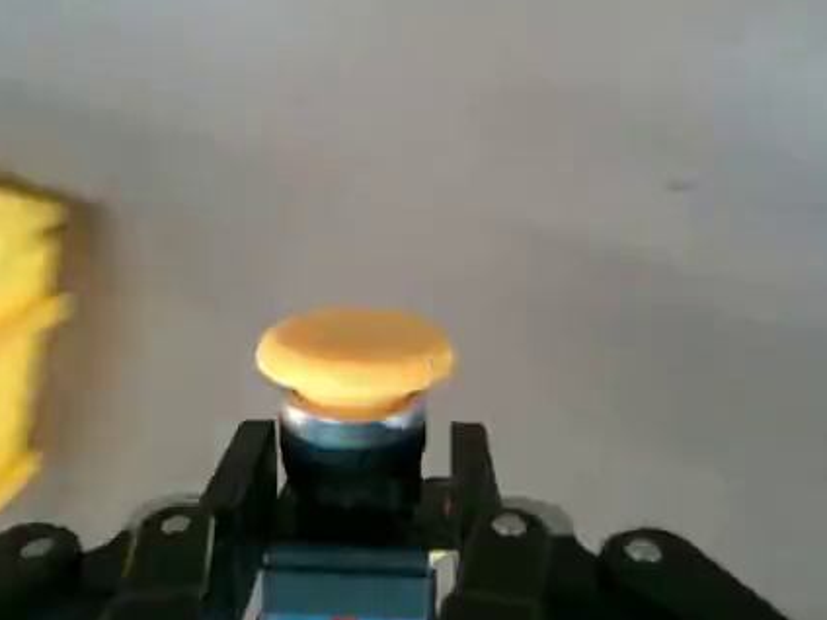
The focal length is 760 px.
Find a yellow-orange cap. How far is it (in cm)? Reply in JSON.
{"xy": [352, 359], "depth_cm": 13.2}
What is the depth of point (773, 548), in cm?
34.7
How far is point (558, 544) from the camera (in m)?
0.111
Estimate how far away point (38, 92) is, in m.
0.332
